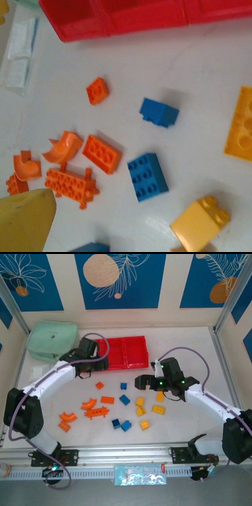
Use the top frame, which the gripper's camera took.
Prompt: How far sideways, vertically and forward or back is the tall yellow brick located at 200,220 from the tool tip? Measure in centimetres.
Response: Right 3.8 centimetres, down 8.0 centimetres and forward 5.3 centimetres

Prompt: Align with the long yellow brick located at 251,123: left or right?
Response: Right

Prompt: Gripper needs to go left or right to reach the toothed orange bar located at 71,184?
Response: Left

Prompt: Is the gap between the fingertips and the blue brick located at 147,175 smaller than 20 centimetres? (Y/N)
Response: Y

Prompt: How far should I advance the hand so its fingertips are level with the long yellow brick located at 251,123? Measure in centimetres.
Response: 9.1 centimetres

